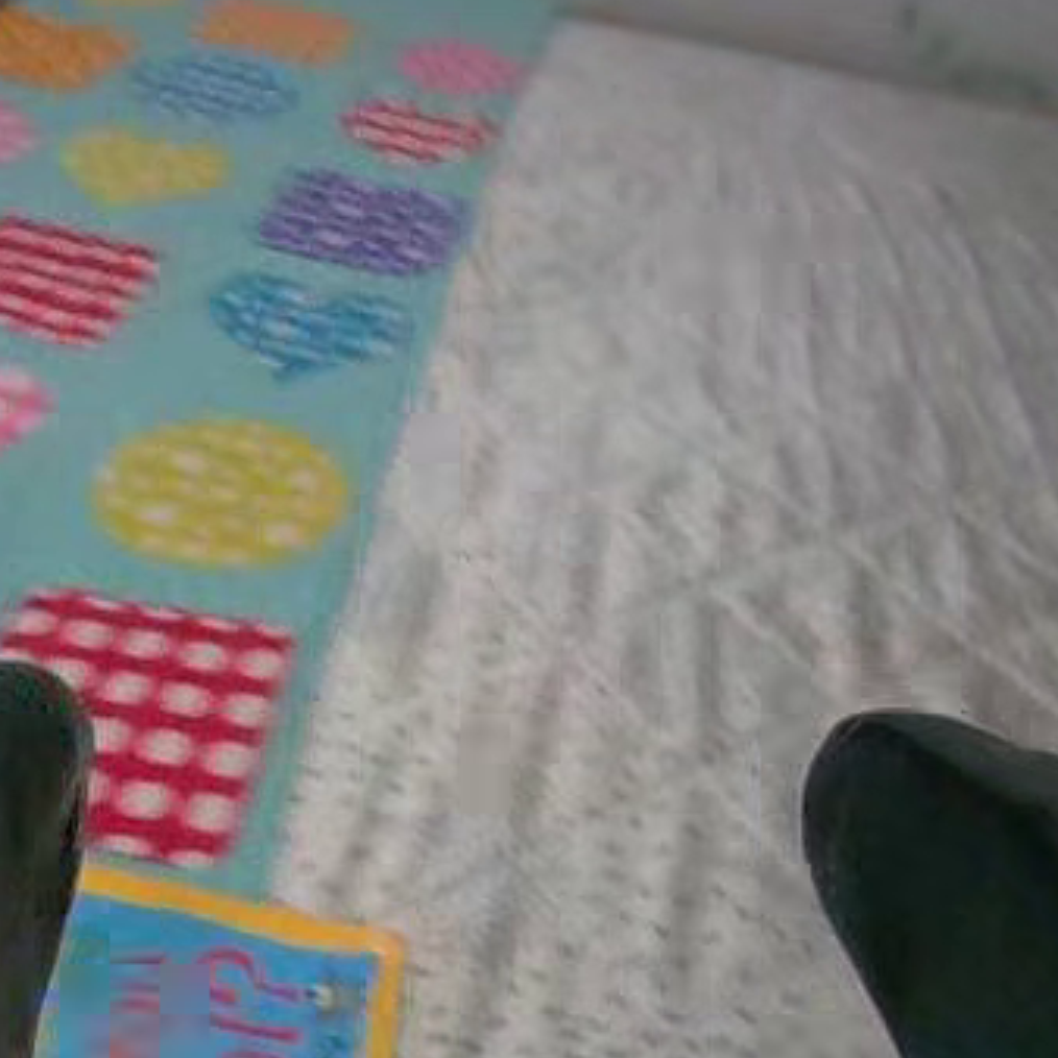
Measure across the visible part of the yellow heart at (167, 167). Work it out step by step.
True size ≈ 11.6 cm
Edges: (67, 167), (226, 167)
Size in the image = 226 − 67 = 159 px
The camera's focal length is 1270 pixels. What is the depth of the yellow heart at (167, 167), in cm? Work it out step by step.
Distance = focal length × true size / size in the image = 1270 × 11.6 / 159 = 92.7 cm
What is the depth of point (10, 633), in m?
0.575
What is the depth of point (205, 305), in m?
0.805
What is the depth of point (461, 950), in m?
0.482
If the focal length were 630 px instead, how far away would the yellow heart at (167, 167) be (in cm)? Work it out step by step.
Distance = focal length × true size / size in the image = 630 × 11.6 / 159 = 46.0 cm
